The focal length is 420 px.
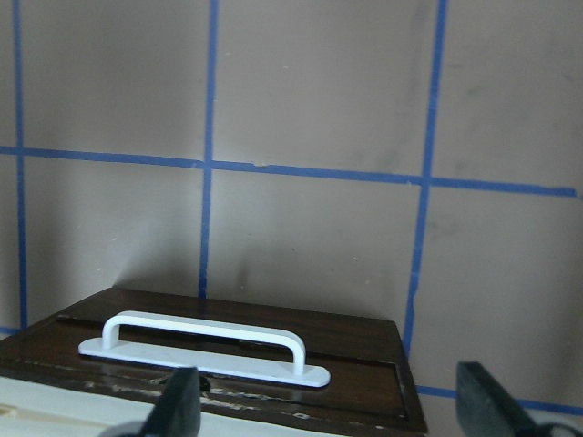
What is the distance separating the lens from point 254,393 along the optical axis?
0.305 metres

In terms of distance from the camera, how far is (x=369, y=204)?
0.463m

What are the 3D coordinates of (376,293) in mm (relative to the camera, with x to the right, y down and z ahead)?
(94, 83, 476)

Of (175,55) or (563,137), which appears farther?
(175,55)

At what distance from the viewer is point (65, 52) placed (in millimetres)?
485

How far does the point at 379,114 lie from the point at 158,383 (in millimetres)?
331

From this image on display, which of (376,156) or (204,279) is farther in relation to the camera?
(204,279)

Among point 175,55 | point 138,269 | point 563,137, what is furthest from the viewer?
point 138,269

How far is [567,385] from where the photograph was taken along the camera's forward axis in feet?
1.515

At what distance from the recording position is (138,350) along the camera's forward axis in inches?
13.62

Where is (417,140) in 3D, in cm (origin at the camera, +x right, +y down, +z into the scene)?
(13.2, -8.4, 44.7)

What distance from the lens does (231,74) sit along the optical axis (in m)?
0.463

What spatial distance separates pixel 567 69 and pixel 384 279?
0.280 m

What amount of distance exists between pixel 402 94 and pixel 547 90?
0.143m

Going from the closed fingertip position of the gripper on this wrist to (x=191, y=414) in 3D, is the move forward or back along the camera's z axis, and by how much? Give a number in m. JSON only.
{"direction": "back", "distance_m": 0.025}

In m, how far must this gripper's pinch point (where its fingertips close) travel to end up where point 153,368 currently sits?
0.215

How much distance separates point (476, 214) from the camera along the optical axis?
44.9 centimetres

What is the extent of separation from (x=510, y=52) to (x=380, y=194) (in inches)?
7.51

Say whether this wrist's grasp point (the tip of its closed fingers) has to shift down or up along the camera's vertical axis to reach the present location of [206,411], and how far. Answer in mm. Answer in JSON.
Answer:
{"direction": "down", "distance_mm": 73}

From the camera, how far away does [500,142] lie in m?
0.436

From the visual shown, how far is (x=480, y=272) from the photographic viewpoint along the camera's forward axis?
0.457 meters

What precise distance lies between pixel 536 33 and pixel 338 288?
330 mm

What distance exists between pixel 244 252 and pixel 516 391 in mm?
342

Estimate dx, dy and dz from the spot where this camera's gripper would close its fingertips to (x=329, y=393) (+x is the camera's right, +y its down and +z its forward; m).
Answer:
(0.015, 0.071, 0.152)

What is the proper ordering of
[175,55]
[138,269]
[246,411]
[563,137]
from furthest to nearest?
[138,269], [175,55], [563,137], [246,411]

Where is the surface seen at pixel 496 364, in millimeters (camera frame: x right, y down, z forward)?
(227, 161, 469)
